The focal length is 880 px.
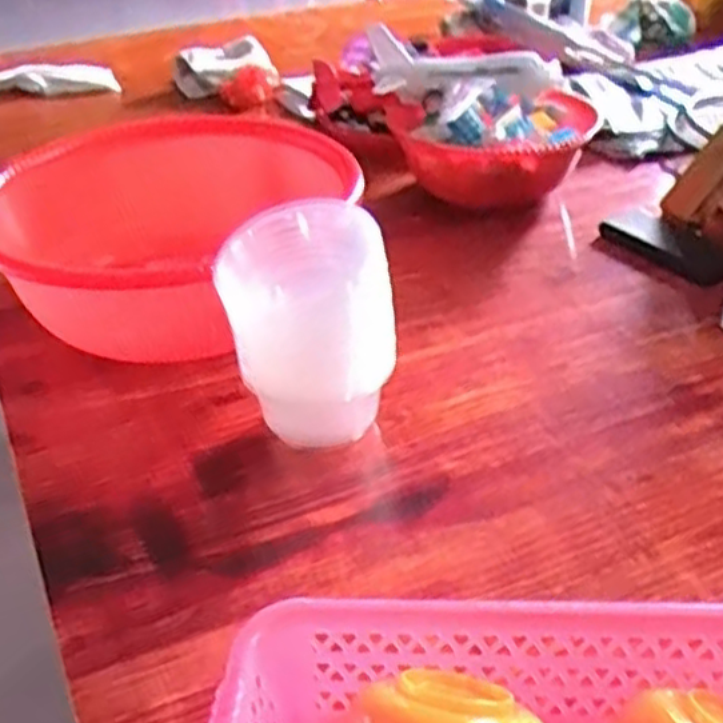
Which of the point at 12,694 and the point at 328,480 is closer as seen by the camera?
the point at 328,480

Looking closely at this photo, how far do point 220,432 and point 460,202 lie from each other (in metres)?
0.48

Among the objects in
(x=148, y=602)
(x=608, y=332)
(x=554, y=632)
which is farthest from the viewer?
(x=608, y=332)

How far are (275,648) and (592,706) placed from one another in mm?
173

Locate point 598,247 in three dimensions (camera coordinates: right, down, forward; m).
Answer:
(0.253, -0.121, 0.959)

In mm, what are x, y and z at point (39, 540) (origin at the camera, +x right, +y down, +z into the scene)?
(-234, 130, 625)

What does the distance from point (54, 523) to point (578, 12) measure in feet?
4.30

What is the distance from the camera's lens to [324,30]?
185.1 centimetres

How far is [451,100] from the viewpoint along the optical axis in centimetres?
105.6

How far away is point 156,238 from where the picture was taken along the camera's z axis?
108.0 cm

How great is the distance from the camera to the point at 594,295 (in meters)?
0.87

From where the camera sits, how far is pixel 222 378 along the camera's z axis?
0.76 meters

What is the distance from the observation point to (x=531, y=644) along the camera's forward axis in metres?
0.45

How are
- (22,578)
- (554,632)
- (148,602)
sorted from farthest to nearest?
(22,578) > (148,602) > (554,632)

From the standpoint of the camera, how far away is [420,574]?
57.0 cm

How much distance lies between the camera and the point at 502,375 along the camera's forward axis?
76.2 centimetres

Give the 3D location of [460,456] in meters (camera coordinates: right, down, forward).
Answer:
(0.076, 0.073, 0.674)

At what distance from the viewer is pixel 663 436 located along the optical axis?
0.68 metres

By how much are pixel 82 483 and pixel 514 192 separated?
60.2cm

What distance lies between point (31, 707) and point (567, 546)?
121.5cm

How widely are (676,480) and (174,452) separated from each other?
37.8cm

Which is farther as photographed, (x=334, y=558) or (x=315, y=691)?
(x=334, y=558)

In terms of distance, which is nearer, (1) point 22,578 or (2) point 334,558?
(2) point 334,558
